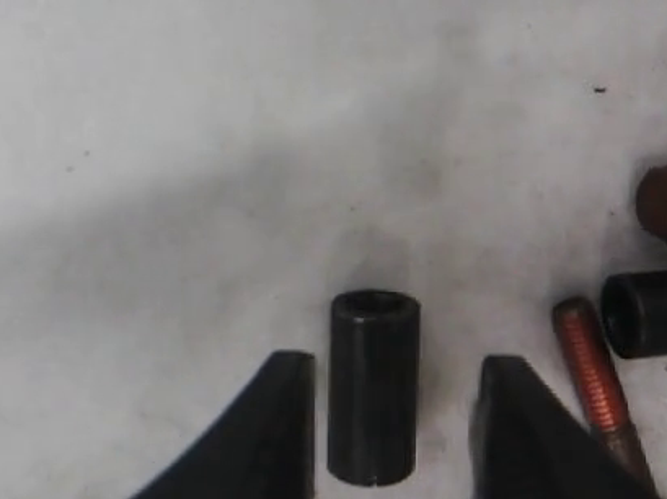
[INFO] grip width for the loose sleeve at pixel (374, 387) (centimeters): 2
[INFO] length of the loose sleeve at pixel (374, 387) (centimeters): 4
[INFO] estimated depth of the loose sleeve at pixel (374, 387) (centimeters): 15
